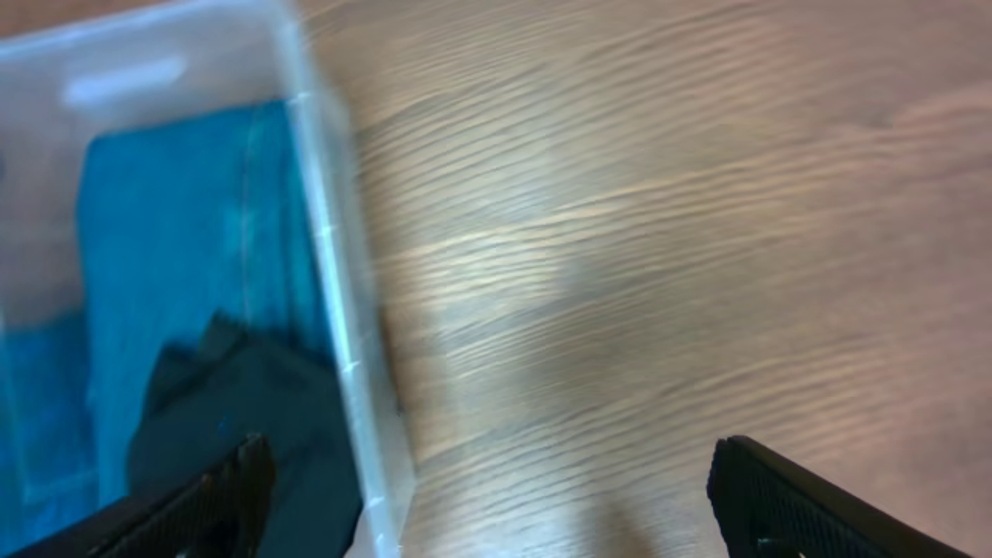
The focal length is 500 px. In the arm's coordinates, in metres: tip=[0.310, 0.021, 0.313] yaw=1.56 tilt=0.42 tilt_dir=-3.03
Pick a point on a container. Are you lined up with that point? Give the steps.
Container: pixel (174, 61)
Going straight down, the gripper lands at: (514, 313)
Gap right in the image ≈ -0.227 m
Gap up in the image ≈ 0.174 m
Image right, in the arm's axes = (cos(yaw), sin(yaw)) = (cos(1.56), sin(1.56)) = (0.011, 1.000)
Image up, in the arm's axes = (-sin(yaw), cos(yaw)) = (-1.000, 0.011)
Move = gap right × image right + gap up × image up = -0.227 × (0.011, 1.000) + 0.174 × (-1.000, 0.011) = (-0.176, -0.225) m
Target = tip + move = (0.310, 0.021) + (-0.176, -0.225) = (0.134, -0.204) m
Length of the move = √((-0.176)² + (-0.225)²) = 0.286 m
Lined up (within 0.02 m)? 0.286 ≥ 0.02, so no
